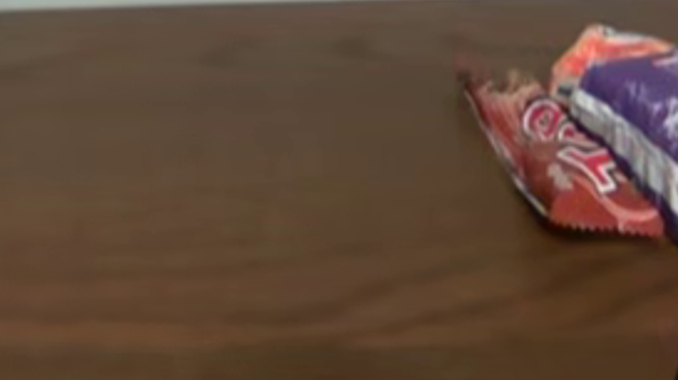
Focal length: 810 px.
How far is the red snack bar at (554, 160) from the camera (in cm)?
39.5
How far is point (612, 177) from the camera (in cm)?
36.6
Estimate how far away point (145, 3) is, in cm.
62.1
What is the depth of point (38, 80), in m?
0.520
